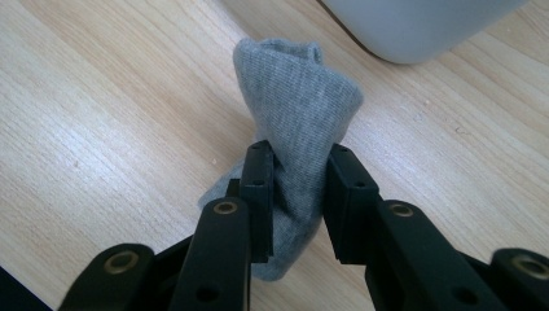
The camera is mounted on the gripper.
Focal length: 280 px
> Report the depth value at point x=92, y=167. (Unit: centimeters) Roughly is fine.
Point x=92, y=167 lies at roughly 13 cm from the camera.
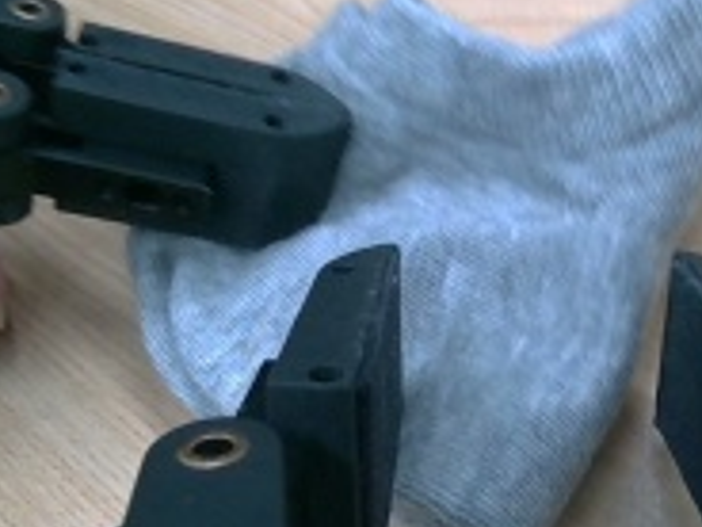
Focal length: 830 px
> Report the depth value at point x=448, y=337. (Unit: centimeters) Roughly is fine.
Point x=448, y=337 lies at roughly 10 cm from the camera.
